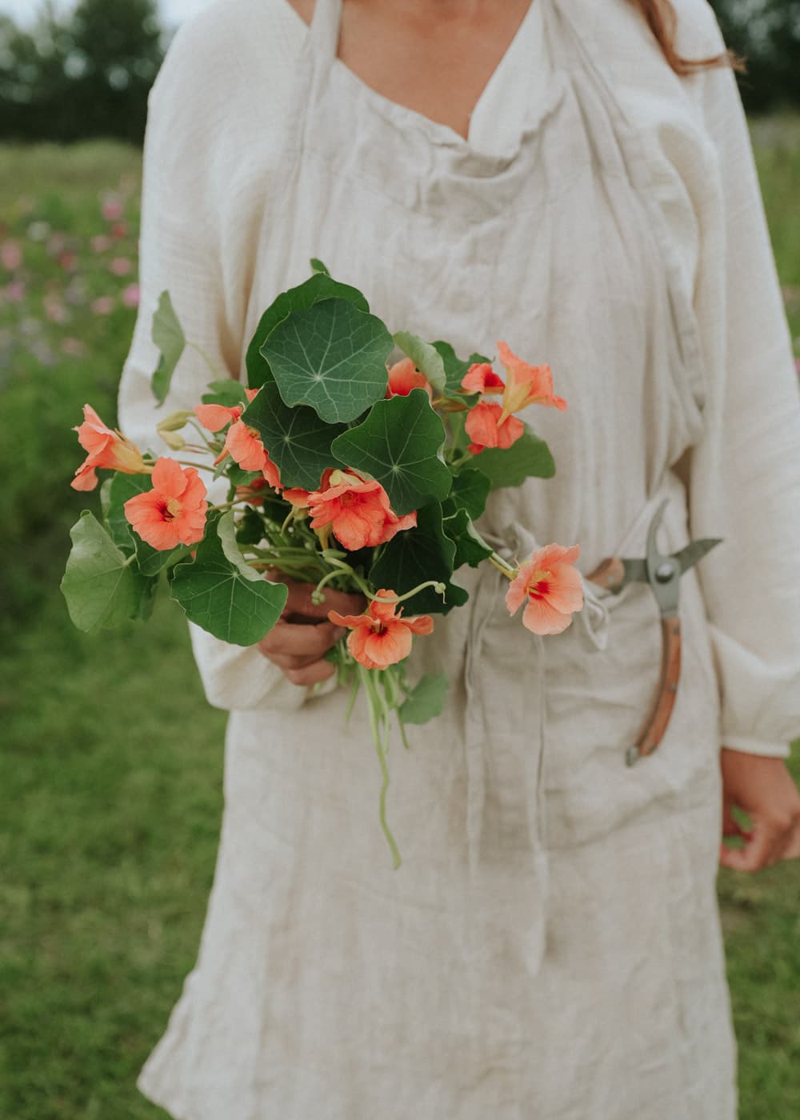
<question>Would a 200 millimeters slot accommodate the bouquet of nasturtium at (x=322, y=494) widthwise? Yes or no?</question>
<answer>No.</answer>
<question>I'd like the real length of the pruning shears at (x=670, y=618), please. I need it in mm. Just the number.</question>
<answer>198</answer>
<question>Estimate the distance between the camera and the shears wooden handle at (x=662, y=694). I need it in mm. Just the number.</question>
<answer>1221</answer>
